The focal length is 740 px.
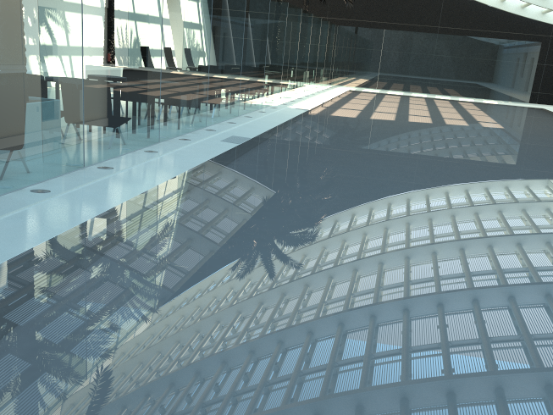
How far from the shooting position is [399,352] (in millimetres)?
4110

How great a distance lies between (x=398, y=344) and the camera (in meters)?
4.24

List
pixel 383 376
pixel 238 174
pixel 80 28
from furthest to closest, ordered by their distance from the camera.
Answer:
pixel 238 174 > pixel 80 28 > pixel 383 376

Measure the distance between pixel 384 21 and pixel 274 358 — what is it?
35.8 meters

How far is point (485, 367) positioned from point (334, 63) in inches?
1350

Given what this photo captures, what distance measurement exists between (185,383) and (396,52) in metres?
34.8

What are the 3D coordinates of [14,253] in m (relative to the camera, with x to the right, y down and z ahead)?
(-1.90, 0.33, 5.35)

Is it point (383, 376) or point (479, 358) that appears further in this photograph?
point (479, 358)

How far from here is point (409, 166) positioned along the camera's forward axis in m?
11.9

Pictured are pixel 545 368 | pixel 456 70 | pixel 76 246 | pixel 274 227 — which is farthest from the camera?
pixel 456 70

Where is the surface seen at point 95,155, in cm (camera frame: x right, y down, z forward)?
(-219, -61, 920)

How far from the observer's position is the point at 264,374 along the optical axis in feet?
12.0

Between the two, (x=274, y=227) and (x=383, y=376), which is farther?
(x=274, y=227)

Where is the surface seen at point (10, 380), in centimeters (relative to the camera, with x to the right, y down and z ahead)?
(-124, 79, 332)

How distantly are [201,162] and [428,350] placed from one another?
21.9ft

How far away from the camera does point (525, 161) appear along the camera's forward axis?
548 inches

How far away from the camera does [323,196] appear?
28.6ft

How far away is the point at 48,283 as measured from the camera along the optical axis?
477 cm

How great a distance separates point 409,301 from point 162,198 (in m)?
3.49

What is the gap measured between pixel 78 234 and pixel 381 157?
24.3 ft

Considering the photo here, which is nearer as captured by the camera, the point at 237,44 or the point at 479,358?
the point at 479,358

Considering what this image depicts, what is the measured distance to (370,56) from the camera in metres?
37.1

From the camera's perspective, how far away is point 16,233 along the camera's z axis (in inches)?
231
